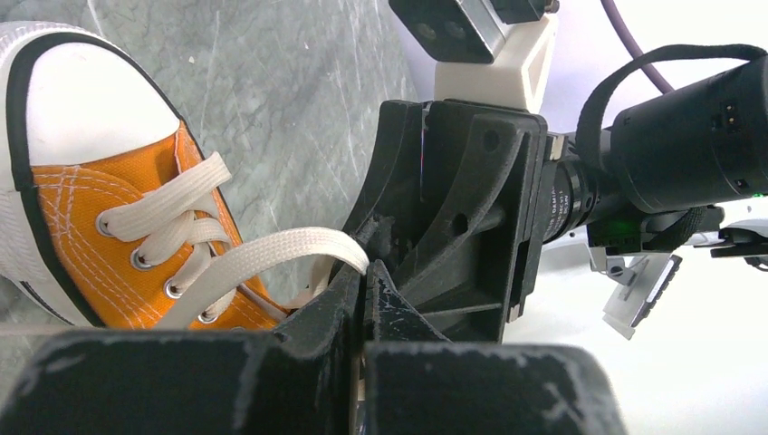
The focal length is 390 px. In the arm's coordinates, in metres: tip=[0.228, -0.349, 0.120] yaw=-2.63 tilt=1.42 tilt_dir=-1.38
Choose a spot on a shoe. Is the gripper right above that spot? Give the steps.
Shoe: pixel (119, 230)
Where the gripper would land: (247, 277)
Error right in the picture: about -0.055 m
Error up in the picture: about 0.007 m
Picture right, in the arm's axes = (cos(yaw), sin(yaw)) = (cos(-2.63), sin(-2.63)) = (-0.872, -0.490)
Picture up, in the arm's axes = (-sin(yaw), cos(yaw)) = (0.490, -0.872)
Move = error right * picture right + error up * picture up = -0.055 * (-0.872, -0.490) + 0.007 * (0.490, -0.872) = (0.051, 0.021) m
Target = tip + move = (0.228, -0.349) + (0.051, 0.021) = (0.279, -0.328) m
Distance to move = sqrt(0.051^2 + 0.021^2) = 0.055 m
Lined up (within 0.02 m)? 0.055 >= 0.02, so no
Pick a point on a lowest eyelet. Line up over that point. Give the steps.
Lowest eyelet: pixel (137, 262)
Where the gripper would land: (247, 277)
Error right in the picture: about -0.043 m
Error up in the picture: about -0.001 m
Picture right, in the arm's axes = (cos(yaw), sin(yaw)) = (cos(-2.63), sin(-2.63)) = (-0.872, -0.490)
Picture up, in the arm's axes = (-sin(yaw), cos(yaw)) = (0.490, -0.872)
Move = error right * picture right + error up * picture up = -0.043 * (-0.872, -0.490) + (-0.001) * (0.490, -0.872) = (0.037, 0.022) m
Target = tip + move = (0.228, -0.349) + (0.037, 0.022) = (0.265, -0.327) m
Distance to move = sqrt(0.037^2 + 0.022^2) = 0.043 m
Lined up to begin with (within 0.02 m)? 0.043 >= 0.02, so no
